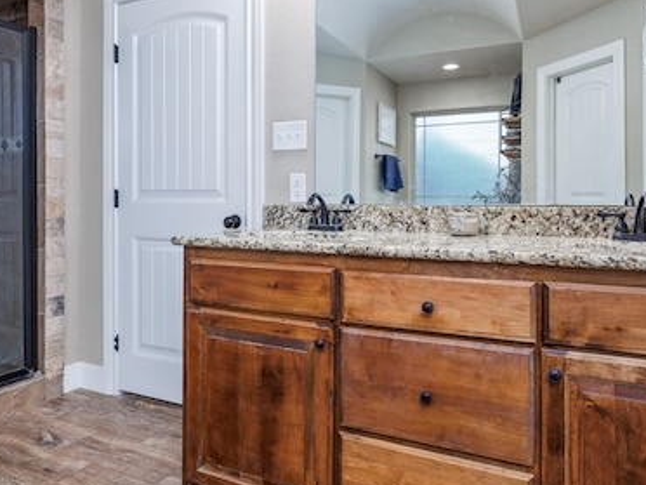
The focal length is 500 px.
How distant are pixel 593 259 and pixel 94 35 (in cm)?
274

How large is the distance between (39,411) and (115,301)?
61 cm

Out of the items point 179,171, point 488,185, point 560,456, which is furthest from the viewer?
point 179,171

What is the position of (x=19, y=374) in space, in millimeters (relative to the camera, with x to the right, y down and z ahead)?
(-1551, 664, 2711)

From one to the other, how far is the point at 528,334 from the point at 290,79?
5.01 feet

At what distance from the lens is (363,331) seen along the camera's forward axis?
4.60 feet

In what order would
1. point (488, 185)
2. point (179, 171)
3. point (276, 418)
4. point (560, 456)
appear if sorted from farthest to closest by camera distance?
point (179, 171) > point (488, 185) > point (276, 418) > point (560, 456)

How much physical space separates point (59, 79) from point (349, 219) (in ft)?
5.99

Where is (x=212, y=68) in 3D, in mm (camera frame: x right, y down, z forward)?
(-532, -852, 2375)

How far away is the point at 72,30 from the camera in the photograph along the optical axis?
2730 millimetres

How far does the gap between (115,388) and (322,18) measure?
2187mm

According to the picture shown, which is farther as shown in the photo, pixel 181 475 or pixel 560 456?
pixel 181 475

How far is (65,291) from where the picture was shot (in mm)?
2829

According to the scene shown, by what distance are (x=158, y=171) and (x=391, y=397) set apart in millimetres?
1772

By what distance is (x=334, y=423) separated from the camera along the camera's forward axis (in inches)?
57.5

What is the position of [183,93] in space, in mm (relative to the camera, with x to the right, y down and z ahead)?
(-695, -755, 2462)

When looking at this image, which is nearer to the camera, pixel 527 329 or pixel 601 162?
pixel 527 329

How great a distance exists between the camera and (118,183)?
270 cm

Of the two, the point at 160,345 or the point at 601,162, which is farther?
the point at 160,345

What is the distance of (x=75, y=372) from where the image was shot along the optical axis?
2.89 metres

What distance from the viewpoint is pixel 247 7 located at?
2.24m

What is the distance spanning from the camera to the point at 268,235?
1.72m

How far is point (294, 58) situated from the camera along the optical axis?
2.18 m
